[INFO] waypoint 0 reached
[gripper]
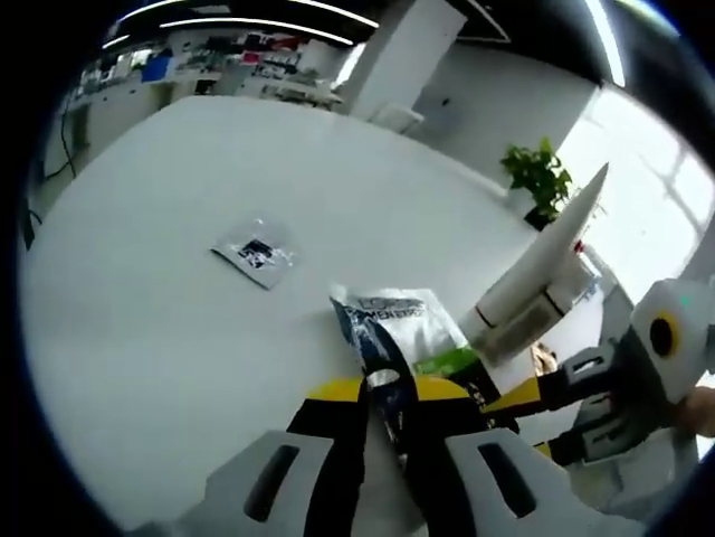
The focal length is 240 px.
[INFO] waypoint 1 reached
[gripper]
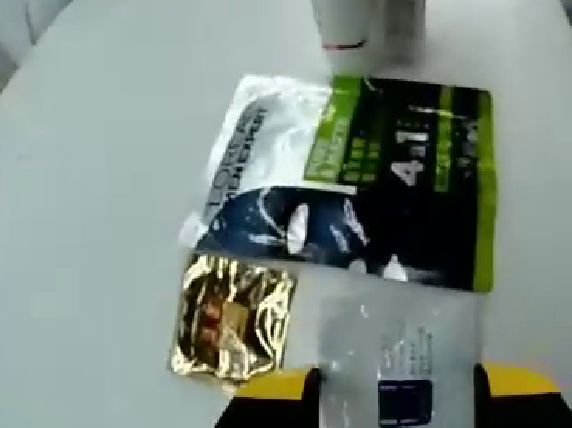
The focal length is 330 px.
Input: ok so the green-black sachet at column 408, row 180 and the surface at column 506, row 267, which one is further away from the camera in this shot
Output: the green-black sachet at column 408, row 180
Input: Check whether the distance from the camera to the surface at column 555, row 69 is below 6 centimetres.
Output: no
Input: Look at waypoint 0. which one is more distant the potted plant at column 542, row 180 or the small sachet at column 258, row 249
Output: the potted plant
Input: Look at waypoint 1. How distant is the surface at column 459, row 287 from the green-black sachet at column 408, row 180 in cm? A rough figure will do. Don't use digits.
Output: six centimetres
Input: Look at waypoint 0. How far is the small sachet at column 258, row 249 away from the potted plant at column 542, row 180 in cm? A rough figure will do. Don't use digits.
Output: one hundred one centimetres
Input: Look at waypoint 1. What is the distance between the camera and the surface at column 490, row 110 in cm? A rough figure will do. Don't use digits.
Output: fifteen centimetres
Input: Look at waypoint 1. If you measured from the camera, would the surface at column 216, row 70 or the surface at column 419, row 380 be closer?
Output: the surface at column 419, row 380
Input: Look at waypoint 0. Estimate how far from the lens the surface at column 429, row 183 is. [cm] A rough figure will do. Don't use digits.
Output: fifty-one centimetres
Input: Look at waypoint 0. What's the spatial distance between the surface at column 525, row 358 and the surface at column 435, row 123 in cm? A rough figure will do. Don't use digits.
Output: three hundred twenty centimetres
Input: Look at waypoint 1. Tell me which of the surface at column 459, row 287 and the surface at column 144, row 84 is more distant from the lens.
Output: the surface at column 144, row 84
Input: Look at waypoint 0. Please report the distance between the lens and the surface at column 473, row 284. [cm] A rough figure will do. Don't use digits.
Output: twenty-seven centimetres
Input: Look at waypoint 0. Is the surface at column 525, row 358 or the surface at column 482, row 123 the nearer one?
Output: the surface at column 525, row 358
